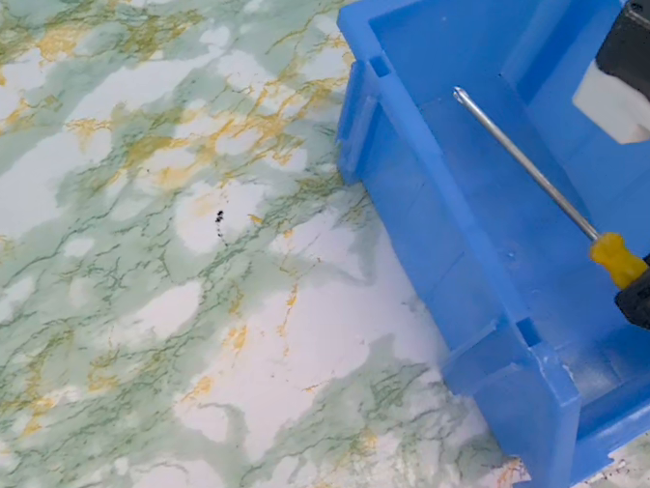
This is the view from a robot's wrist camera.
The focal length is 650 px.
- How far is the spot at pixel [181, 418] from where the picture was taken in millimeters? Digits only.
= 354
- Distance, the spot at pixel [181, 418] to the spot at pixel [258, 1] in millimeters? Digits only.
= 272
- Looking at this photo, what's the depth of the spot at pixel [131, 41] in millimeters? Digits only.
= 431
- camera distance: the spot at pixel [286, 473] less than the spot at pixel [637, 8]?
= no
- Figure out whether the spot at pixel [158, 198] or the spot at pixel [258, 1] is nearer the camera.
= spot at pixel [158, 198]
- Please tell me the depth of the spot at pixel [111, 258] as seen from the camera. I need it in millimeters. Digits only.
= 379
